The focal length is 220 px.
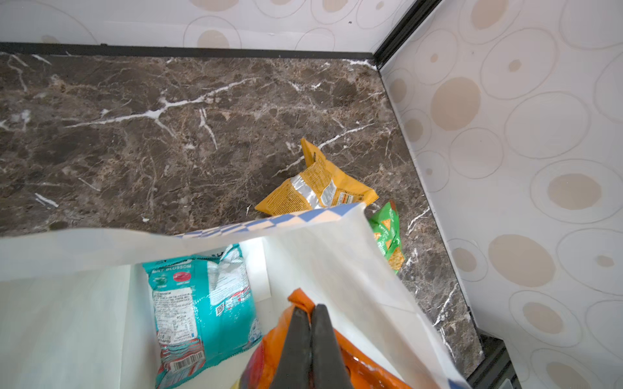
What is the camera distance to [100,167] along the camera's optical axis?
29.1 cm

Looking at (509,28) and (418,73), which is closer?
(509,28)

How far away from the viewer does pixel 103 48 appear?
332mm

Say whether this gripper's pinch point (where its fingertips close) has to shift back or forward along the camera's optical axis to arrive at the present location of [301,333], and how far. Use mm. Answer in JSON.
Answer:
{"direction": "back", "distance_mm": 19}

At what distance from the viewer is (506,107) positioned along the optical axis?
412mm

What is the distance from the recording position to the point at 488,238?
489 mm

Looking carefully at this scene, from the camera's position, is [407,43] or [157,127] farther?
[407,43]

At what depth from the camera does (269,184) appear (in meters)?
0.38

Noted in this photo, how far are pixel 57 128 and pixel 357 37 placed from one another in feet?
1.88

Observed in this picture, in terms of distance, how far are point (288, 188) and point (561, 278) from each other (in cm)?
52.5

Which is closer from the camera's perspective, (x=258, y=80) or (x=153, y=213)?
(x=153, y=213)

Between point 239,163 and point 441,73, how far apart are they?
0.49 metres

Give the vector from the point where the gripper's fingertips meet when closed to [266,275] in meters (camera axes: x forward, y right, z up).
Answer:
(0.234, -0.063, -0.063)

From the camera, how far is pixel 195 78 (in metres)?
0.37

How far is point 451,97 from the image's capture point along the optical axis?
19.22 inches

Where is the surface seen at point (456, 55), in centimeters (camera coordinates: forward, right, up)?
(46.2, 31.4, 27.7)

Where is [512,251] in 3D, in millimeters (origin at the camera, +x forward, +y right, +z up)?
(455, 427, -111)

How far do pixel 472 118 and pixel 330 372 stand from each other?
0.56 metres

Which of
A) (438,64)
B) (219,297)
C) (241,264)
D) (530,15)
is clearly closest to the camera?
(219,297)

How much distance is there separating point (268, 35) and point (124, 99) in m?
0.28

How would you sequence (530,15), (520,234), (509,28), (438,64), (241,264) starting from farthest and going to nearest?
(438,64), (520,234), (509,28), (530,15), (241,264)

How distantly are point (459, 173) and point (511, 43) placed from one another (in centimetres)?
24.0

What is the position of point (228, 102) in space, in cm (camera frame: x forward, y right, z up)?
(38.1, -14.1, 15.1)

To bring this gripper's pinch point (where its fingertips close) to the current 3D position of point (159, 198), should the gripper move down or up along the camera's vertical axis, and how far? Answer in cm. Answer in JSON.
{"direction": "up", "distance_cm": 4.6}

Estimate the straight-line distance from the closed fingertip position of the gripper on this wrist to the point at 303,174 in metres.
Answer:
0.24

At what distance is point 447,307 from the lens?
46.7cm

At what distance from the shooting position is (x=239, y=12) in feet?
1.24
